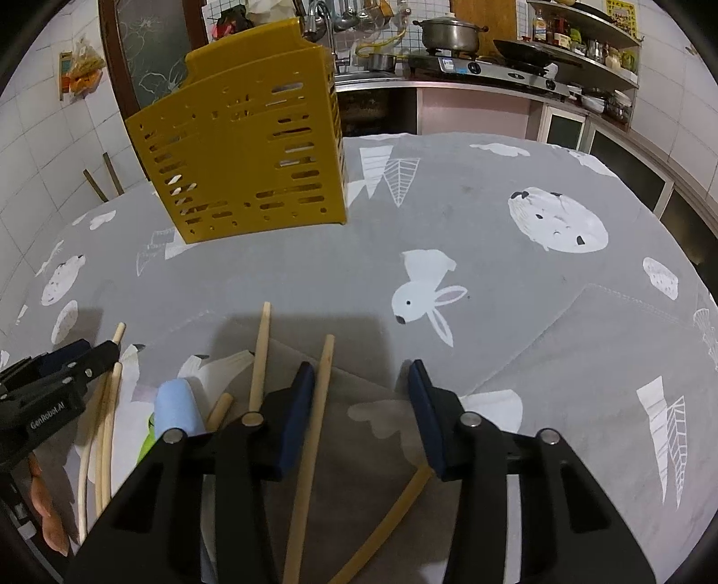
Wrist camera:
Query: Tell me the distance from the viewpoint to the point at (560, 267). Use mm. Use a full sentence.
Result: The point at (560, 267) has a depth from the camera of 156 mm.
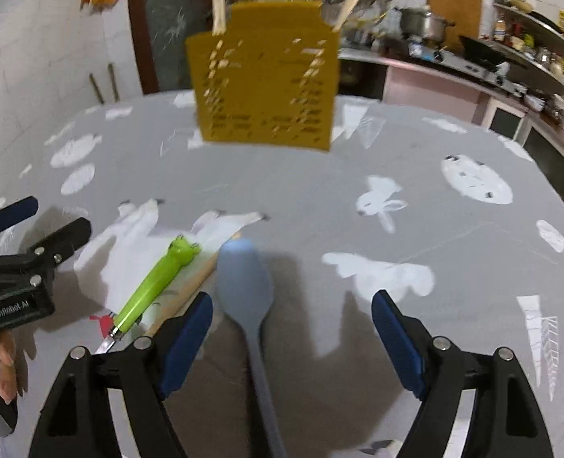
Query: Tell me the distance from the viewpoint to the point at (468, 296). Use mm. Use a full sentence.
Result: The point at (468, 296) has a depth from the camera of 137 mm.
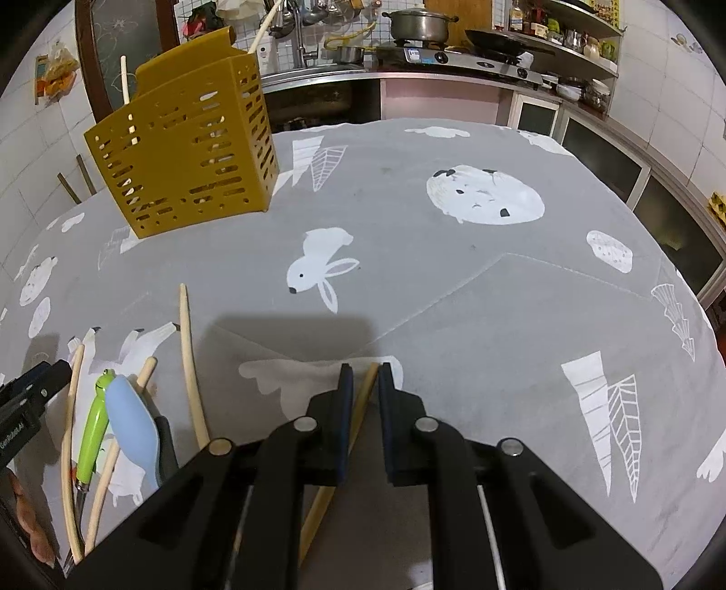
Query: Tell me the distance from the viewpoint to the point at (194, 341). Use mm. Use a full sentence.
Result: The point at (194, 341) has a depth from the camera of 139 mm.
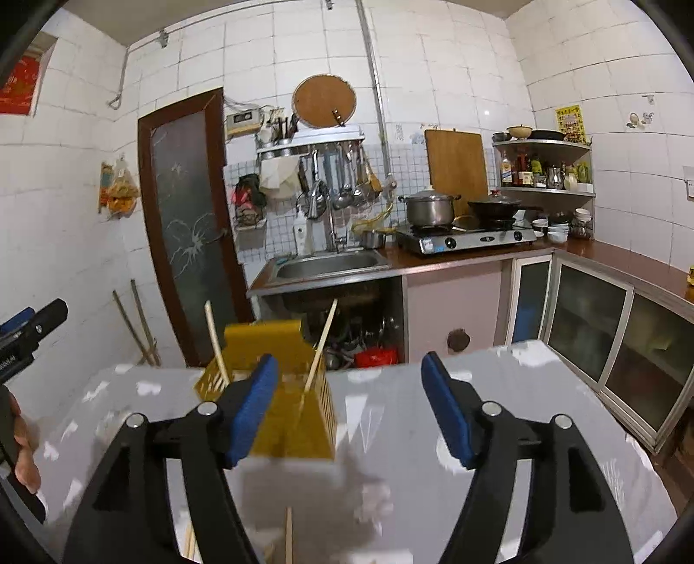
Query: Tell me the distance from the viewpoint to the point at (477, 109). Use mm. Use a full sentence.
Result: The point at (477, 109) has a depth from the camera of 1396 mm.
